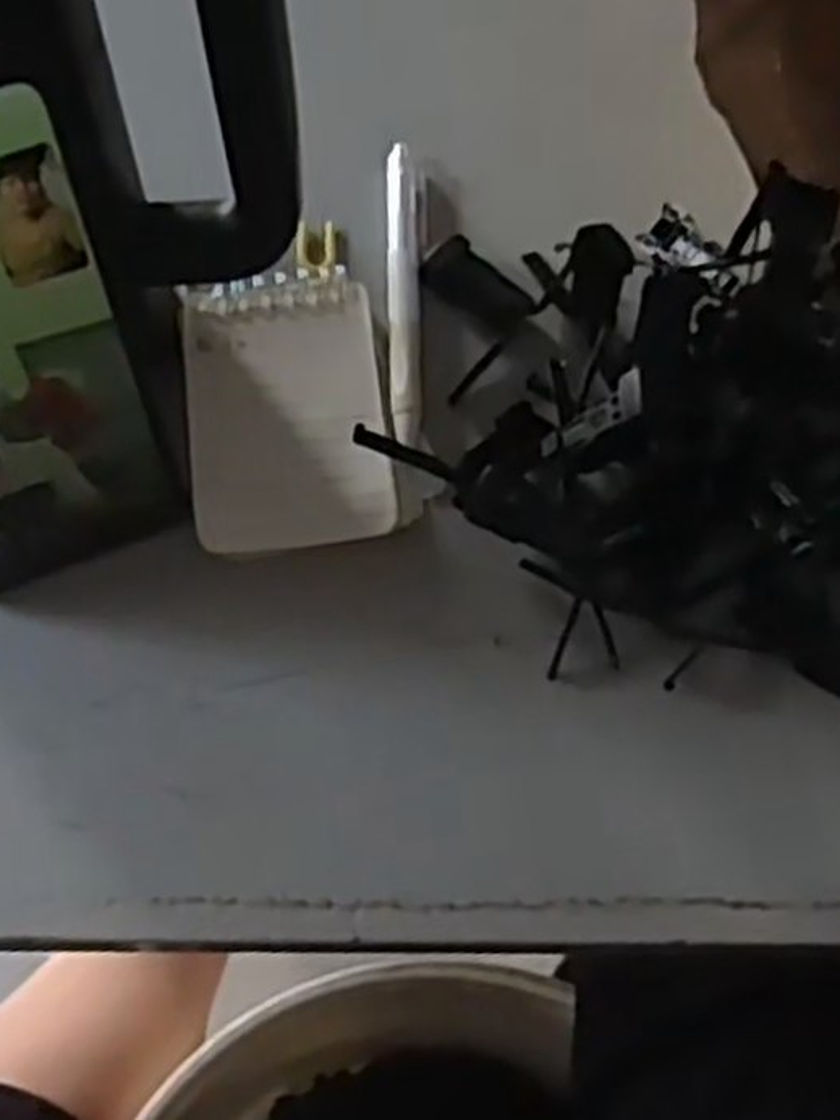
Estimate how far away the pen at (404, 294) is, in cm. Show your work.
Edge pixels: (406, 145), (404, 444)
Physical size parallel to the image plane: about 11.1 cm
Size in pixels = sqrt((406 - 404)^2 + (444 - 145)^2) = 299 px
Focal length: about 1260 px
Depth = focal length * physical size / size in pixels = 1260 * 11.1 / 299 = 46.8 cm
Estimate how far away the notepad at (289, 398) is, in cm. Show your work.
Edge pixels: (202, 294), (235, 556)
Physical size parallel to the image plane: about 9.3 cm
Size in pixels = sqrt((235 - 202)^2 + (556 - 294)^2) = 264 px
Depth = focal length * physical size / size in pixels = 1260 * 9.3 / 264 = 44.4 cm
